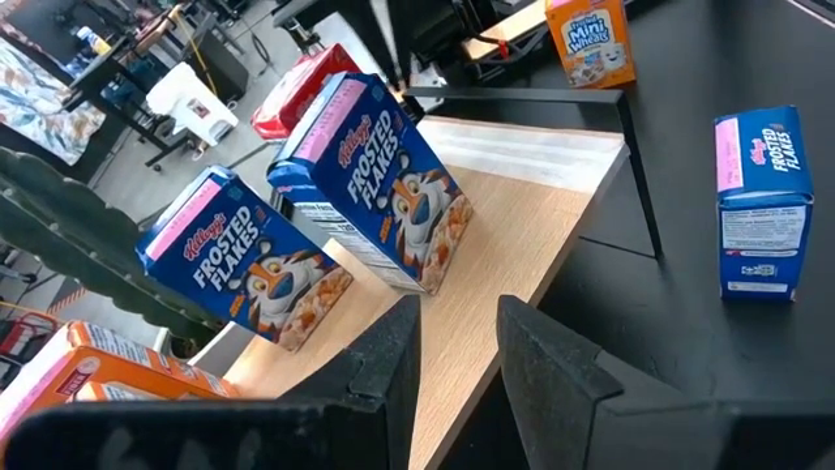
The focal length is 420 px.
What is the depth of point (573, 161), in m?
0.275
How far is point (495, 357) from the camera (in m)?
0.227
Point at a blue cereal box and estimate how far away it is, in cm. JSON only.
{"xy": [766, 196], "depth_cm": 22.4}
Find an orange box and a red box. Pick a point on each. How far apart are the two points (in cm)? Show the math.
Orange box: at (85, 354), depth ≈ 22.2 cm
Red box: at (277, 116), depth ≈ 26.0 cm
Offset in the image plane ≈ 16.3 cm
Depth offset = 26.0 − 22.2 = 3.8 cm
Straight-line distance = √(offset in the image plane² + depth offset²) = √(16.3² + 3.8²) = 16.7 cm
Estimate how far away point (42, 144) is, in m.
4.149
